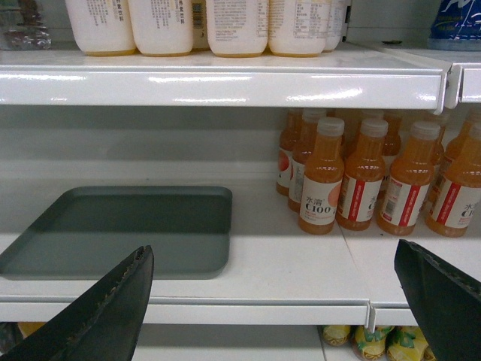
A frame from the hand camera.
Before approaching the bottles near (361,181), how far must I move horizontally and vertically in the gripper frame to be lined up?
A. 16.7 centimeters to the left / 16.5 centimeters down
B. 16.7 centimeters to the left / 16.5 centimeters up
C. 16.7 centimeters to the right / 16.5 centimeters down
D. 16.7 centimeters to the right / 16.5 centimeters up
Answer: C
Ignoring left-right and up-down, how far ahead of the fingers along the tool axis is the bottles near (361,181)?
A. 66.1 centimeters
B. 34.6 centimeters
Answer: B
